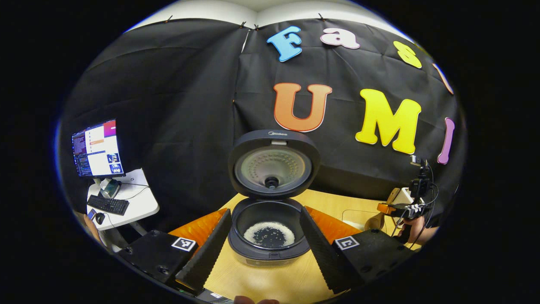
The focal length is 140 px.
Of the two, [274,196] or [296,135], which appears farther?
[274,196]

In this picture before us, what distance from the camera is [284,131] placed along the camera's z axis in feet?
0.903

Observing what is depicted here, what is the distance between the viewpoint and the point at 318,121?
0.607m

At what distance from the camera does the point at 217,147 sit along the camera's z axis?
825mm

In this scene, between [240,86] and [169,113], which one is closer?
[169,113]

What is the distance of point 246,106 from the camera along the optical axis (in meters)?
0.784

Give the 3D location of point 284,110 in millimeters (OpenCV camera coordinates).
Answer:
(78, -250, 691)

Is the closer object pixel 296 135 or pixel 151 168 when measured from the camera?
pixel 296 135

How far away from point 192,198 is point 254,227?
0.664m

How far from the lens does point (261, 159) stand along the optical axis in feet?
1.042

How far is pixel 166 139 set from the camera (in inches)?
24.32

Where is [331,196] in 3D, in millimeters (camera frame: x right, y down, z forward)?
(323, 265, 625)

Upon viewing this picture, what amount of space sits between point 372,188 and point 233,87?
1075 millimetres

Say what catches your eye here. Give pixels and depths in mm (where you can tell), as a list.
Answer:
- rice cooker (269, 251): 205 mm
- small white desk (144, 207)
- monitor (97, 148)

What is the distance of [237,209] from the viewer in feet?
1.099

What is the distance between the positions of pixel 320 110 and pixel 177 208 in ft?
3.728

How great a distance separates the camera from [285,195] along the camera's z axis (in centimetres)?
39.1

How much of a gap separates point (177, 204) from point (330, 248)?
3.347ft
